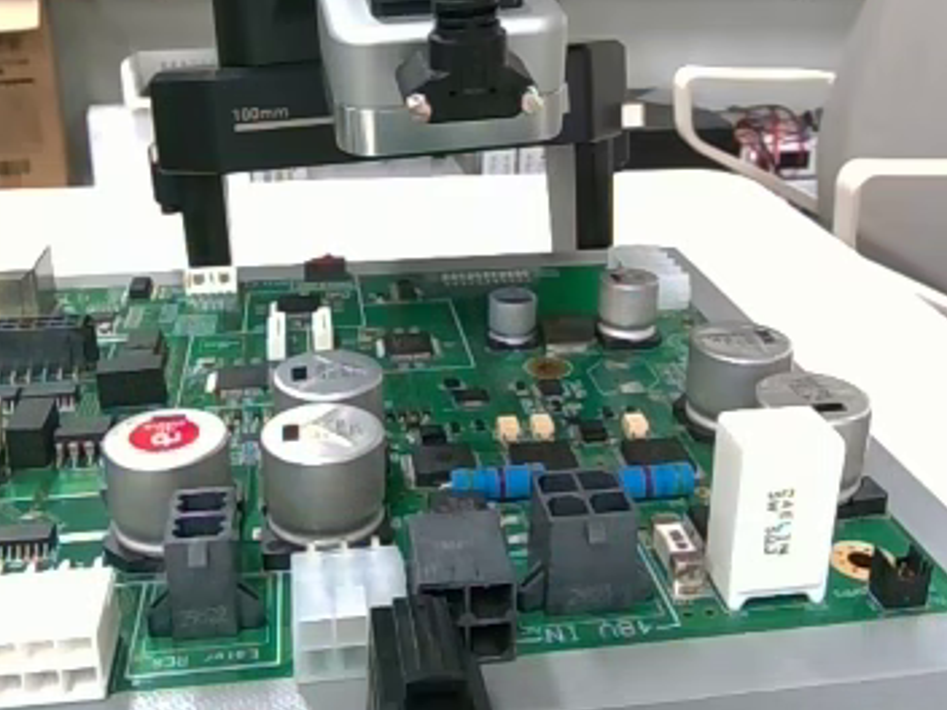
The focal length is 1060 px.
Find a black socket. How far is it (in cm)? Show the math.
Pixel: (464, 539)
Opposite edges: (409, 592), (515, 574)
Apparent size = √((515 - 409)² + (592 - 574)²) = 108 px
Real size ≈ 1.4 cm
Depth = focal length · real size / apparent size = 1060 · 1.4 / 108 = 13.7 cm
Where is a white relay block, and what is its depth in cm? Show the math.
Pixel: (770, 498)
Opposite edges: (770, 597), (779, 409)
Apparent size = √((779 - 770)² + (597 - 409)²) = 188 px
Real size ≈ 2.8 cm
Depth = focal length · real size / apparent size = 1060 · 2.8 / 188 = 15.8 cm
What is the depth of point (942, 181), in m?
1.174
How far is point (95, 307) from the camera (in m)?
0.252
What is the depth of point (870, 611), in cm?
15.3
